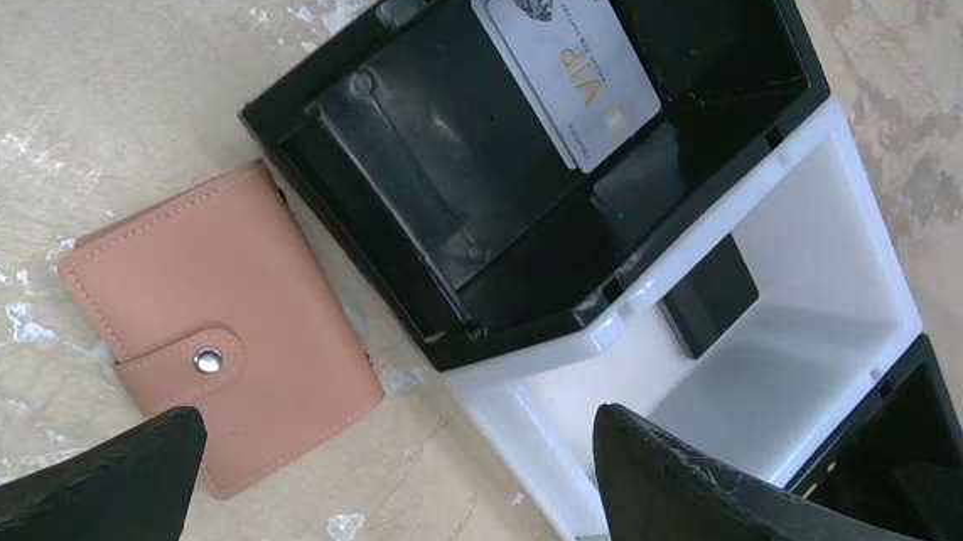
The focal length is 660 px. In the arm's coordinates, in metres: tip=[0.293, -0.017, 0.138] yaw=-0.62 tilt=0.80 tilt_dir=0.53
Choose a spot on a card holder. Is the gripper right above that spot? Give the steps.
Card holder: pixel (223, 329)
Spot straight below the gripper: (298, 345)
Error right in the image ≈ -0.026 m
Error up in the image ≈ 0.007 m
Image right, in the arm's axes = (cos(yaw), sin(yaw)) = (cos(-0.62), sin(-0.62)) = (0.814, -0.581)
Image up, in the arm's axes = (-sin(yaw), cos(yaw)) = (0.581, 0.814)
Move = error right × image right + error up × image up = -0.026 × (0.814, -0.581) + 0.007 × (0.581, 0.814) = (-0.017, 0.021) m
New position = tip + move = (0.293, -0.017) + (-0.017, 0.021) = (0.276, 0.004) m
Length of the move = √((-0.017)² + 0.021²) = 0.027 m
Lined up (within 0.02 m)? 0.027 ≥ 0.02, so no
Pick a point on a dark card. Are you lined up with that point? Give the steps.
Dark card: pixel (710, 295)
Spot straight below the gripper: (298, 345)
Error right in the image ≈ 0.203 m
Error up in the image ≈ 0.010 m
Image right, in the arm's axes = (cos(yaw), sin(yaw)) = (cos(-0.62), sin(-0.62)) = (0.814, -0.581)
Image up, in the arm's axes = (-sin(yaw), cos(yaw)) = (0.581, 0.814)
Move = error right × image right + error up × image up = 0.203 × (0.814, -0.581) + 0.010 × (0.581, 0.814) = (0.171, -0.110) m
New position = tip + move = (0.293, -0.017) + (0.171, -0.110) = (0.464, -0.127) m
Length of the move = √(0.171² + (-0.110)²) = 0.203 m
Lined up (within 0.02 m)? 0.203 ≥ 0.02, so no
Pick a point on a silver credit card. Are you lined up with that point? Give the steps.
Silver credit card: pixel (567, 51)
Spot straight below the gripper: (298, 345)
Error right in the image ≈ 0.123 m
Error up in the image ≈ 0.120 m
Image right, in the arm's axes = (cos(yaw), sin(yaw)) = (cos(-0.62), sin(-0.62)) = (0.814, -0.581)
Image up, in the arm's axes = (-sin(yaw), cos(yaw)) = (0.581, 0.814)
Move = error right × image right + error up × image up = 0.123 × (0.814, -0.581) + 0.120 × (0.581, 0.814) = (0.170, 0.026) m
New position = tip + move = (0.293, -0.017) + (0.170, 0.026) = (0.463, 0.009) m
Length of the move = √(0.170² + 0.026²) = 0.172 m
Lined up (within 0.02 m)? 0.172 ≥ 0.02, so no
